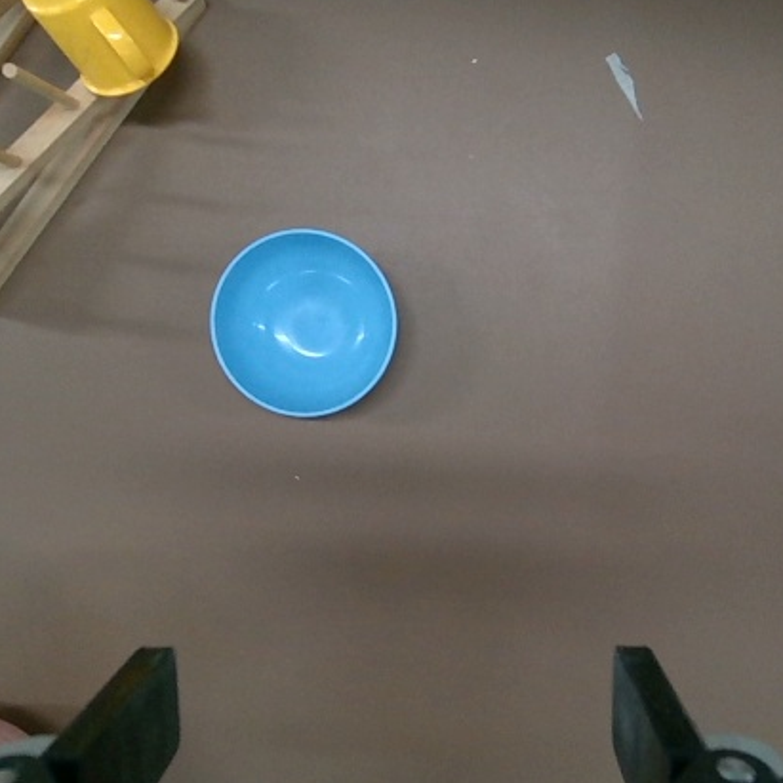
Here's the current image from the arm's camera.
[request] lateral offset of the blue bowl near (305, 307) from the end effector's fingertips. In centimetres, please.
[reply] From here, 9.6 centimetres left.
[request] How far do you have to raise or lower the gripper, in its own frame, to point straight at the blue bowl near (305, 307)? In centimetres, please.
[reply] You'd move 8.5 centimetres up.
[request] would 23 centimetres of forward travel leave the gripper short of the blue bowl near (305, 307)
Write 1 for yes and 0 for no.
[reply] 1
